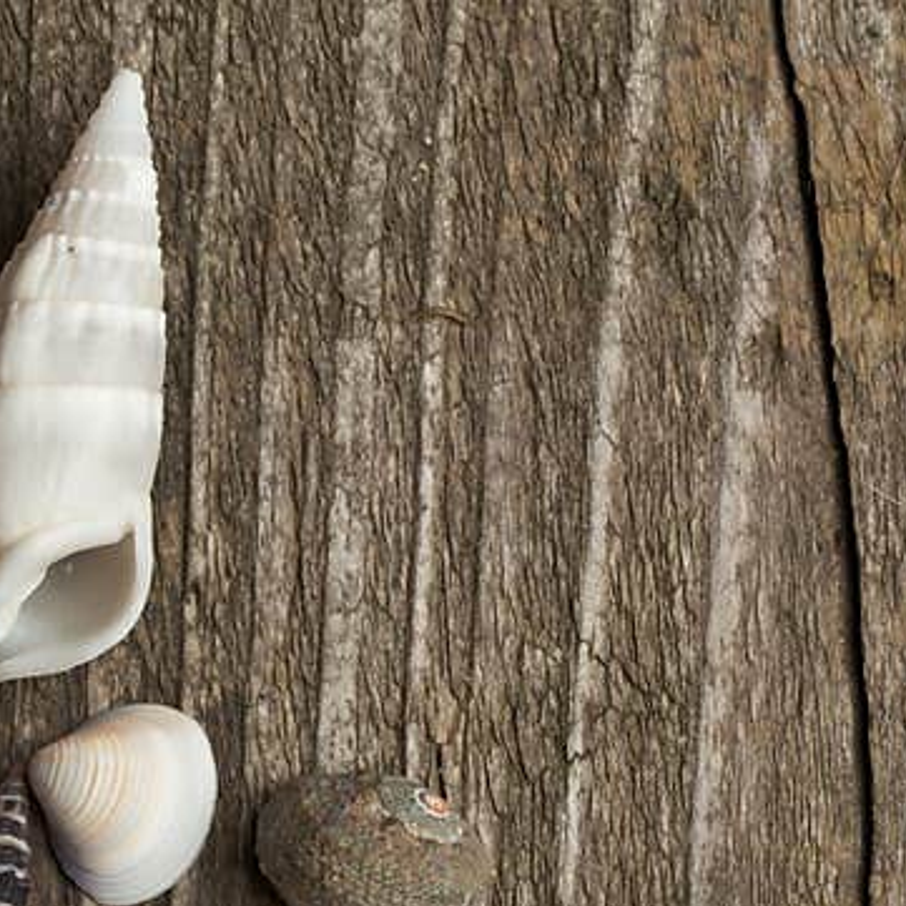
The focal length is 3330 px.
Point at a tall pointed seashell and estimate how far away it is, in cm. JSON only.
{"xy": [66, 415], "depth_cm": 34.3}
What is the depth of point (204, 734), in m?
0.358
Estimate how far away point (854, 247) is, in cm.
37.2
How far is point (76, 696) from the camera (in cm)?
35.7
